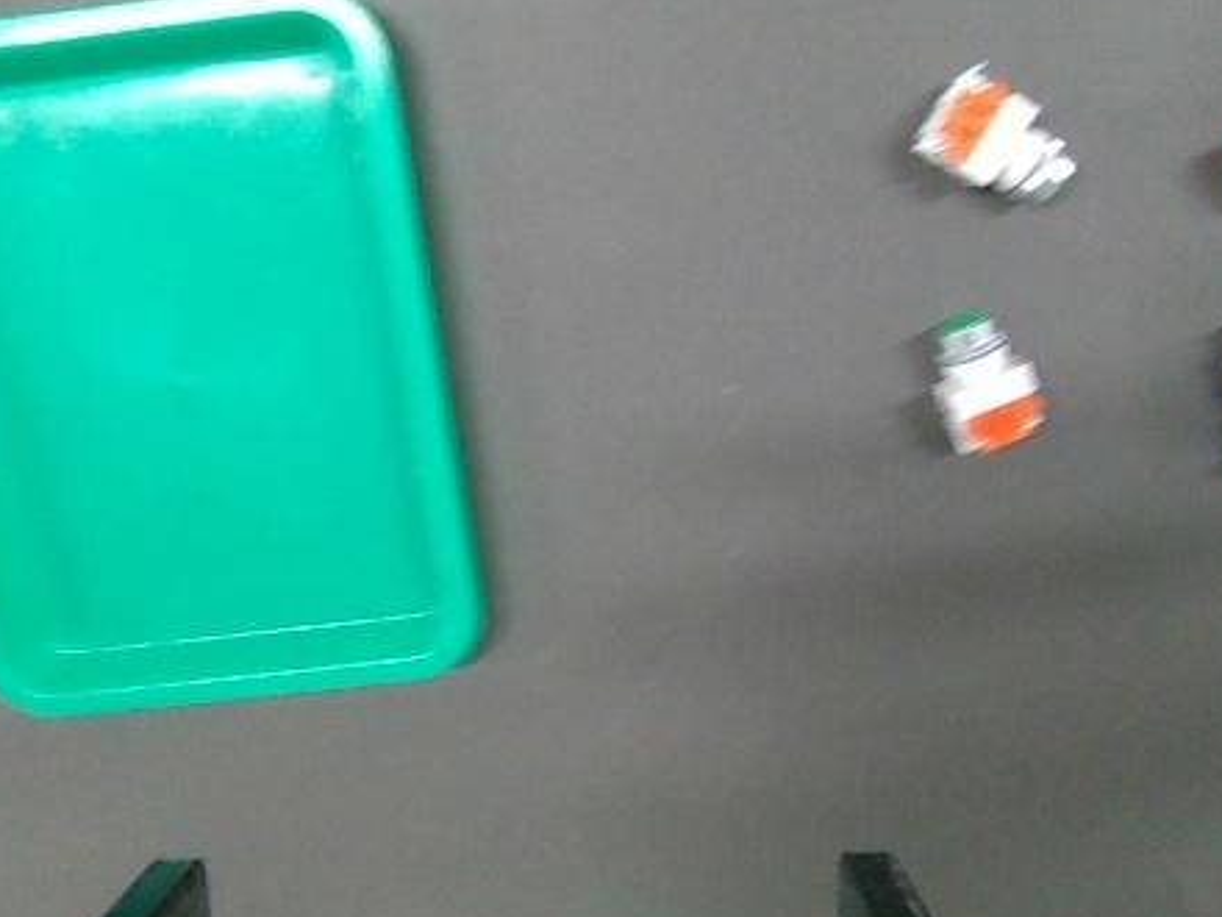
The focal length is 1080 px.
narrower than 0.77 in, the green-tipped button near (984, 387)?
no
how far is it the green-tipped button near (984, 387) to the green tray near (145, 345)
The distance is about 16 in.
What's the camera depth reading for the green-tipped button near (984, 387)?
Somewhere near 20 in.
